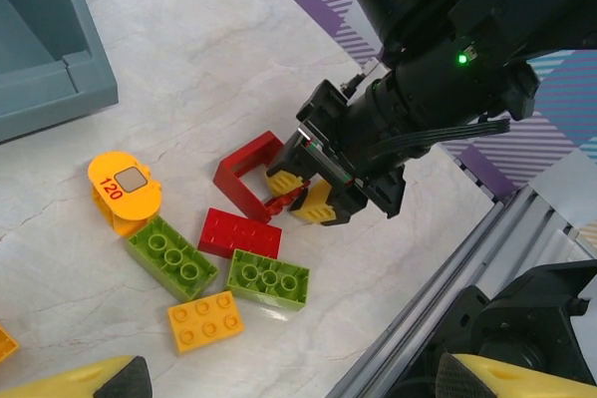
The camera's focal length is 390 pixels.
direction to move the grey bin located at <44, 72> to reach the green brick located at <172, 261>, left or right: right
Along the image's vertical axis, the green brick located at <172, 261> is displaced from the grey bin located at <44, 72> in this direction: down.
